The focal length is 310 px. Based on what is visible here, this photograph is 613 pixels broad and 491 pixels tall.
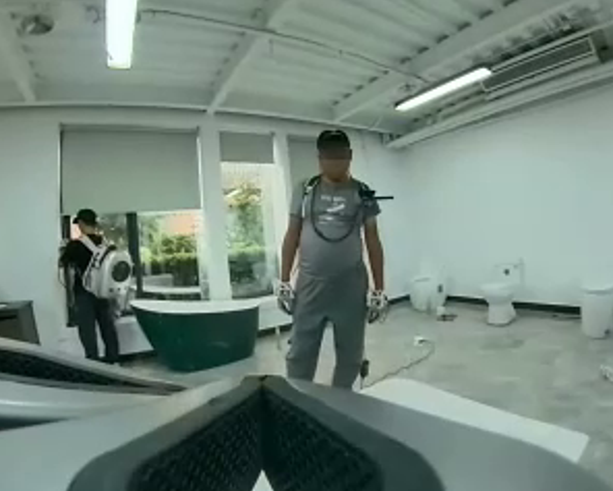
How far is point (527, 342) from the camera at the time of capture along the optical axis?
2.669m

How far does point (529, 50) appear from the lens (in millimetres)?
2552

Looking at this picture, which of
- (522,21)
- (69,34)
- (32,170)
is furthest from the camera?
(32,170)

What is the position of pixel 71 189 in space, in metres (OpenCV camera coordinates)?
(-2.329, -0.543, 2.557)

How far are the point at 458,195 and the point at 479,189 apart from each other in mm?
319

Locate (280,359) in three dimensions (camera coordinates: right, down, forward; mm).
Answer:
(-231, 1084, 2877)

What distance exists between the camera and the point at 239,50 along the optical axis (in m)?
2.313

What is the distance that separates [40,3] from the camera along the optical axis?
1.090 meters

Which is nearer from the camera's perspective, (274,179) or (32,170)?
(32,170)

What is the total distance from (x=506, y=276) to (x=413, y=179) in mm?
2003

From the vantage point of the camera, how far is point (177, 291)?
3273 millimetres

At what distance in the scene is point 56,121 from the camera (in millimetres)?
2386

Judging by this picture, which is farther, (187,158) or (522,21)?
(187,158)

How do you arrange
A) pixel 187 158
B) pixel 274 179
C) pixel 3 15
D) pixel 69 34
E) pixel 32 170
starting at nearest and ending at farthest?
pixel 3 15 < pixel 69 34 < pixel 32 170 < pixel 187 158 < pixel 274 179

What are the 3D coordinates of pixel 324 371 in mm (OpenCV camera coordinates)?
(155, 1025, 2466)

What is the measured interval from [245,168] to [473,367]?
121.70 inches

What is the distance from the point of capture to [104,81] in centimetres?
239.9

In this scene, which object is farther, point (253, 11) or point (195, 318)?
point (195, 318)

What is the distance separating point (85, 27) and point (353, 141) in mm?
3526

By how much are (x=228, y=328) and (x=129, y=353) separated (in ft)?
3.586

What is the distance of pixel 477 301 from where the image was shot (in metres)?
4.114

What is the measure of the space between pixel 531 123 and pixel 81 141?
4987mm

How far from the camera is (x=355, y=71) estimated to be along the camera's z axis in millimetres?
3049
